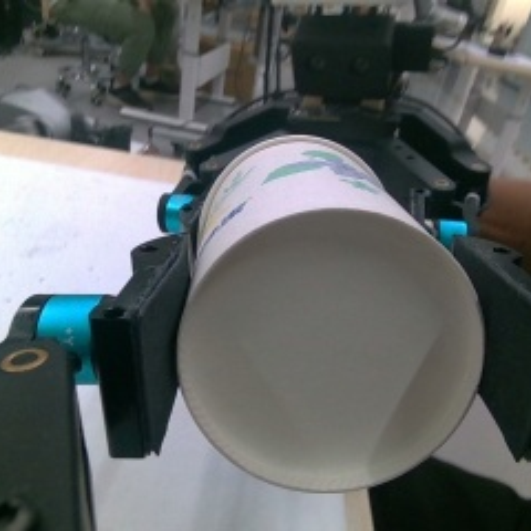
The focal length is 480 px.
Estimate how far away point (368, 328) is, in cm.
8.2
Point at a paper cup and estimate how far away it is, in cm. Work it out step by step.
Location: (330, 328)
Edges: (202, 428), (419, 227)
Span in pixels = √((419 - 202)² + (428 - 227)²) = 296 px
True span ≈ 5.2 cm
Depth = focal length · true span / span in pixels = 480 · 5.2 / 296 = 8.4 cm
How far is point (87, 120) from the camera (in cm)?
195.8
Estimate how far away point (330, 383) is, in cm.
8.5
